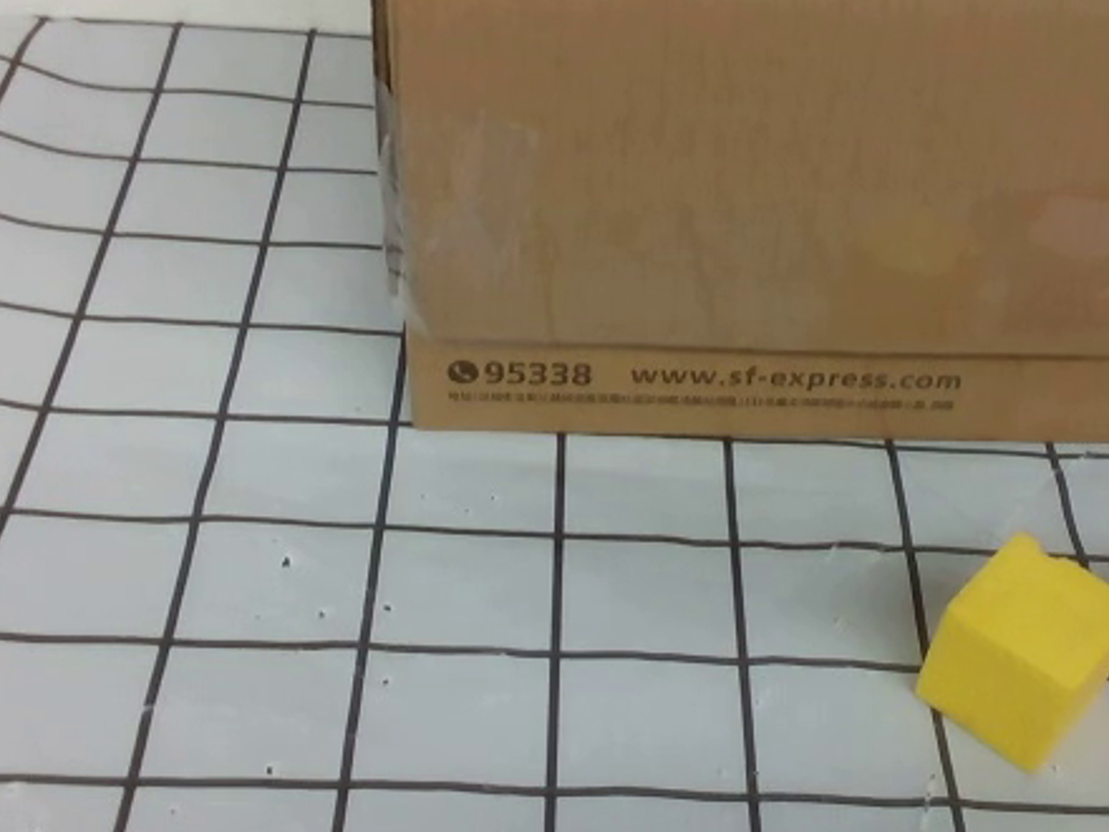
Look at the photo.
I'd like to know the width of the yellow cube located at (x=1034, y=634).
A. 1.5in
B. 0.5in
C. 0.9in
A
